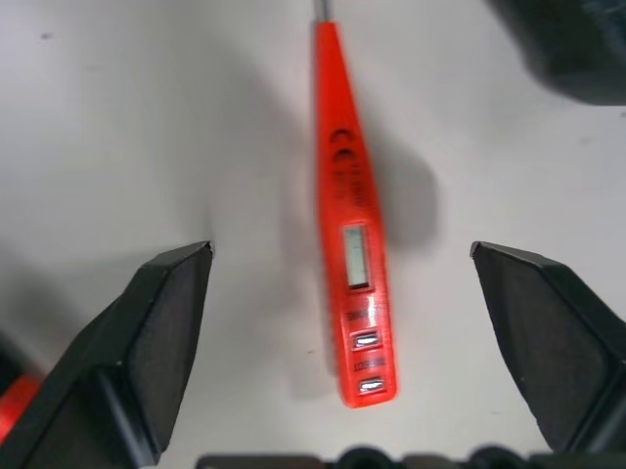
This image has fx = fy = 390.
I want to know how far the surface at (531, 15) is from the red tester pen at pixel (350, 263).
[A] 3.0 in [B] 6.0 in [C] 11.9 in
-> [A] 3.0 in
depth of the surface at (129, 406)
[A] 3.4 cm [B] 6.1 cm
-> [B] 6.1 cm
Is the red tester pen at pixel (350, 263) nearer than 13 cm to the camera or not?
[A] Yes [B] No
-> [A] Yes
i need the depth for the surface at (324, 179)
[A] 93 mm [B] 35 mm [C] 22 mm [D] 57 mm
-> [A] 93 mm
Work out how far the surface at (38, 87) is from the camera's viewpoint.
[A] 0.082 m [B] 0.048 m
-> [A] 0.082 m
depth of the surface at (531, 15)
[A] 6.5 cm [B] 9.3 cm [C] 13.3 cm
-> [B] 9.3 cm
